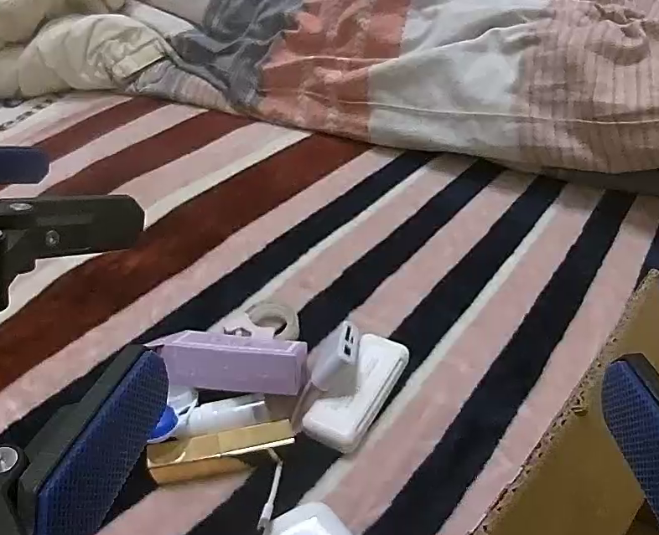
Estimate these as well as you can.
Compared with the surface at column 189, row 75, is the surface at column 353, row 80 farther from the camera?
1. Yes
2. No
2. No
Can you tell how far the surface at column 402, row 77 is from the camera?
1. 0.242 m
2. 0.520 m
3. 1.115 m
2. 0.520 m
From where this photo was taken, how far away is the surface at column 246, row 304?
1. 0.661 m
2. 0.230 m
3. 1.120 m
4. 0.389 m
4. 0.389 m
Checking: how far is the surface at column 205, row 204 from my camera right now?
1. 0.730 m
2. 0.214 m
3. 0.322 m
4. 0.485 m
4. 0.485 m
